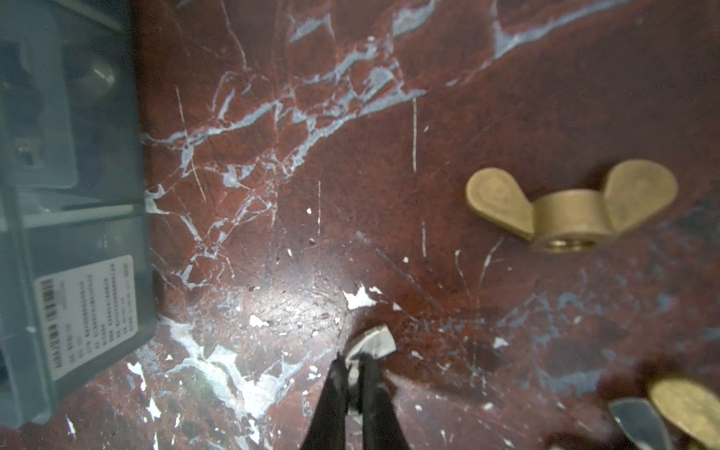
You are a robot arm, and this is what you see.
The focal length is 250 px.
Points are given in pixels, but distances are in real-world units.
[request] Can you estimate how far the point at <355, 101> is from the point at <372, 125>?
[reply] 0.010 m
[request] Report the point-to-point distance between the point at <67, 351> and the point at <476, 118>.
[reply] 0.158 m
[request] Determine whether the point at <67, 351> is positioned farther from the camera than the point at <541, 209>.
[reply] yes
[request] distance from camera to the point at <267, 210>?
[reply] 0.103 m
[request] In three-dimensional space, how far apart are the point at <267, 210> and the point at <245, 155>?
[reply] 0.022 m
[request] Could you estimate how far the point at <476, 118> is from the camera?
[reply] 0.079 m
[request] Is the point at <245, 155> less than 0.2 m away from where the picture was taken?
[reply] yes
